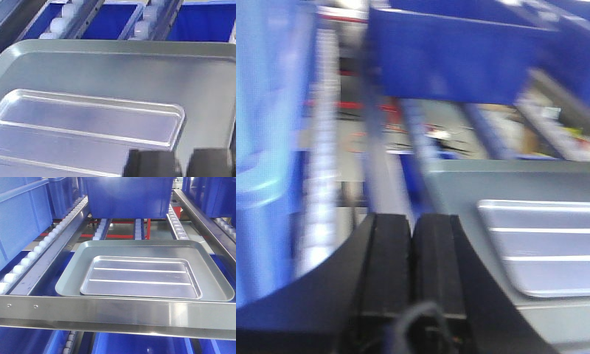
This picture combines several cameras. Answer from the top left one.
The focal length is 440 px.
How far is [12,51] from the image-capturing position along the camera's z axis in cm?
64.9

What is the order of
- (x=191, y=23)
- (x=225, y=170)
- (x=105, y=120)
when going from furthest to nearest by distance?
(x=191, y=23) → (x=105, y=120) → (x=225, y=170)

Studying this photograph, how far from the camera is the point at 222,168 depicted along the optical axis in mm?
104

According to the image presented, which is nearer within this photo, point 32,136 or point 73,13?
point 32,136

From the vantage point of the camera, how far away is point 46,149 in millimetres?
496

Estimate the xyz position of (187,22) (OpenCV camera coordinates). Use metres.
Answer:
(0.200, -0.191, 1.241)

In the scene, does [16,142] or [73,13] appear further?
[73,13]

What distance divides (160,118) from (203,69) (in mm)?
86

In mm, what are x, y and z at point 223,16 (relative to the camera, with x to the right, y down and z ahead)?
(294, -203, 1194)

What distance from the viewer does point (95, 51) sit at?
0.599 metres

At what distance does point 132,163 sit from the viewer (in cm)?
10.7

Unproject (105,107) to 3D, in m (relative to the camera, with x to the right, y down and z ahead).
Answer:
(-0.014, 0.022, 0.513)

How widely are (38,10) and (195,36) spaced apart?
24.88 inches

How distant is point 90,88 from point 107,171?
134 mm

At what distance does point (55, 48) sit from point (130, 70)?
133 mm

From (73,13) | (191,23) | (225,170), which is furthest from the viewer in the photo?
(191,23)

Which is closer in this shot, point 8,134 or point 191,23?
point 8,134

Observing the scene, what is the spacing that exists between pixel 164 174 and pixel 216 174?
0.042 feet

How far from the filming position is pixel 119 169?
1.459 feet

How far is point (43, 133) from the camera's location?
516 millimetres

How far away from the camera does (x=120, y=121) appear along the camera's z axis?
1.615 feet

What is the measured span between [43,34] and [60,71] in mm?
108

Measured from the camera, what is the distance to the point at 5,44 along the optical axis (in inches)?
26.97
